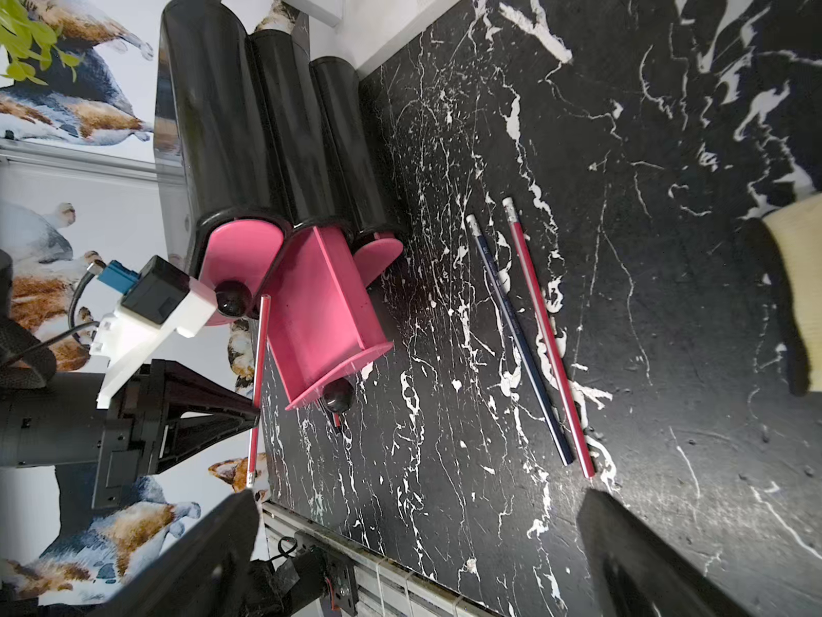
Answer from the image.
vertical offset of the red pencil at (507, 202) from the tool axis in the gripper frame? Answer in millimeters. Up 42 millimeters
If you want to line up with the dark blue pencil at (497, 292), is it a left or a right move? Right
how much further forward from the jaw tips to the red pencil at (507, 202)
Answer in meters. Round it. Around 0.20 meters
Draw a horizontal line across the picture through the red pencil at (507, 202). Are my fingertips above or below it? Below
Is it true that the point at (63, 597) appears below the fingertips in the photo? Yes
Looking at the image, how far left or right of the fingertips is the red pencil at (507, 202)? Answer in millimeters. Right 64 millimeters
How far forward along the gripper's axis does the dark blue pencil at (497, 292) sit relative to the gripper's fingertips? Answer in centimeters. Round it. Around 18 centimeters
